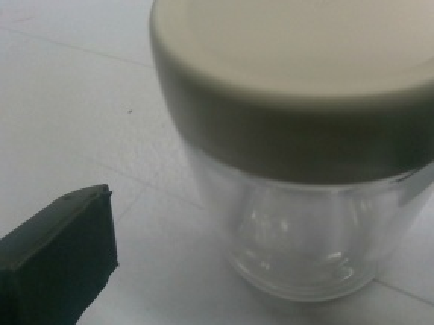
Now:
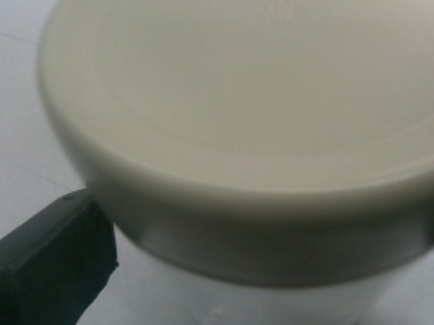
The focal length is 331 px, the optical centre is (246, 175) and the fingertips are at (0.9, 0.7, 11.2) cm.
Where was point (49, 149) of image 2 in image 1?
[98, 137]
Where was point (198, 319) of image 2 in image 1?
[231, 263]
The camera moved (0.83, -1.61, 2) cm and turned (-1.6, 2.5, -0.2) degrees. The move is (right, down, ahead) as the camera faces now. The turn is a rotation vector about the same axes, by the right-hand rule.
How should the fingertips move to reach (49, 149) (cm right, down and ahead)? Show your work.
Same point in image 1: (98, 137)
Lens distortion: small
Corrected for the turn = (98, 137) rotated by (1.6, -2.5, 0.2) degrees = (80, 126)
Disparity in x = 80 - 49 = 31 px
Pixels from centre = 80 - 246 = -166 px
Depth = (focal length * move right - pixels from centre * move ahead) / disparity = (331 * 0.83 - (-166) * 2) / 31 = (274.73 - (-332)) / 31 = 606.73 / 31 = 19.6 cm
Right of the camera = (x - centre x) * depth / focal length = (49 - 246) * 19.6 / 331 = -11.7 cm
Down from the camera = (y - centre y) * depth / focal length = (149 - 175) * 19.6 / 331 = -1.5 cm
From the fingertips = (right, down, depth) - fingertips = (-11.7, -1.5, 19.6) - (0.9, 0.7, 11.2) = (-12.6, -2.2, 8.4) cm
Would the fingertips close on that exact spot? no
